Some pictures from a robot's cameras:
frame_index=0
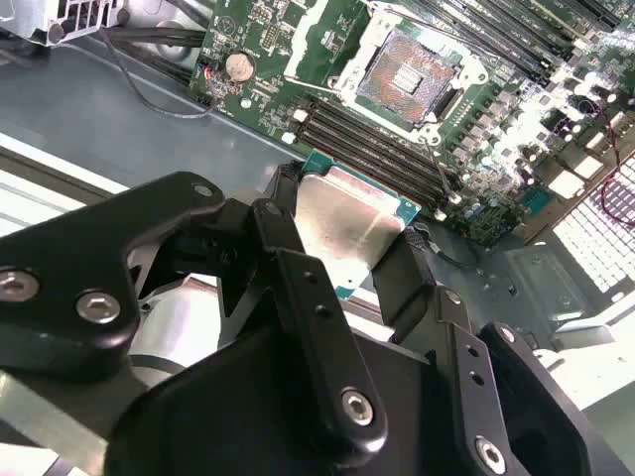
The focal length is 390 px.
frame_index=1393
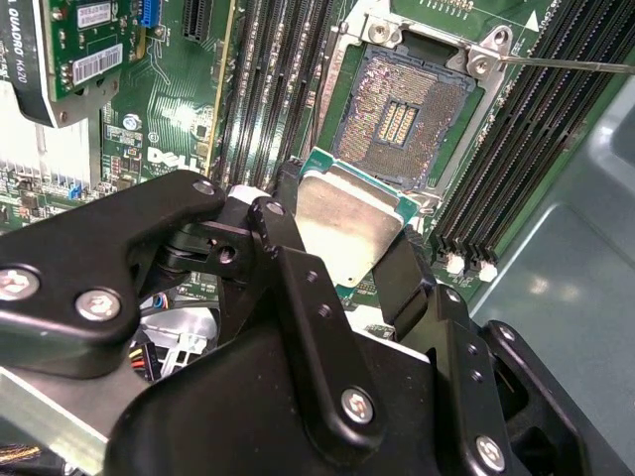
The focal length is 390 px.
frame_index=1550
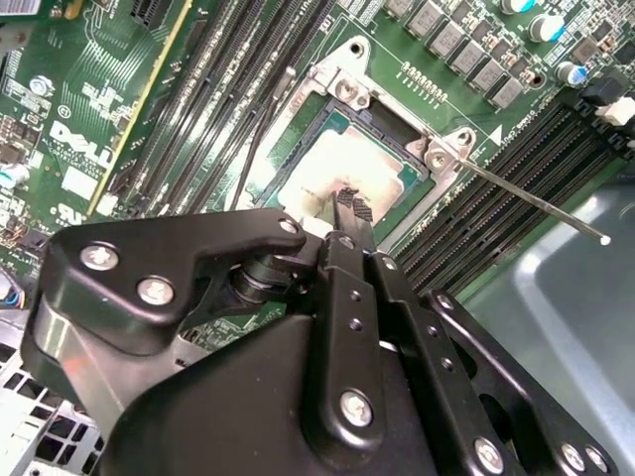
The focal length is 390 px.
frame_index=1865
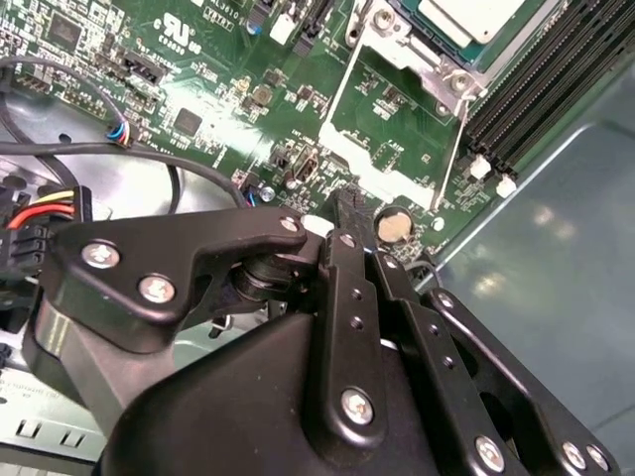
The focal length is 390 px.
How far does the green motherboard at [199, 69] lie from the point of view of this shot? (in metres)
Roughly 0.174 metres.
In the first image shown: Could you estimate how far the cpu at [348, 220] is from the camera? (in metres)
0.146 metres, roughly.
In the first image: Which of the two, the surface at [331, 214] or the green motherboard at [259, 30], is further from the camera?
It's the green motherboard at [259, 30].
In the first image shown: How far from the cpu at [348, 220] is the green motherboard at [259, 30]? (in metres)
About 0.197 metres.
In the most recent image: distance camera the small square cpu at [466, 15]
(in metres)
The camera is 0.163 metres from the small square cpu at [466, 15].
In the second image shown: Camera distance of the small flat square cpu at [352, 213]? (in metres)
0.143 metres, roughly.
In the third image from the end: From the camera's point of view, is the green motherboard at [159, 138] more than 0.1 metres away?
Yep.
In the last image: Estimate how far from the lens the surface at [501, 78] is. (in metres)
Its depth is about 0.186 metres.
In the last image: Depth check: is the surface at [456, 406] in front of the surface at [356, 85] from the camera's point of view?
Yep.
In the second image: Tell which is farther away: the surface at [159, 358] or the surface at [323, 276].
I think the surface at [159, 358].
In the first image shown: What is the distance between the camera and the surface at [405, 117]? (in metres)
0.306 metres.
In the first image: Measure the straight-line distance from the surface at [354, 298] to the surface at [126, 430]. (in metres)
Straight line: 0.168 metres.
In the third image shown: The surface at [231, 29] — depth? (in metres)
Roughly 0.140 metres from the viewpoint.
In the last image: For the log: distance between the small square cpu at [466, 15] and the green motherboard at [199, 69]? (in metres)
The distance is about 0.117 metres.
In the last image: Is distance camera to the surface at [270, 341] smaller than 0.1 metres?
Yep.
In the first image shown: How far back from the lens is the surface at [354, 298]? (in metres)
It's about 0.217 metres away.
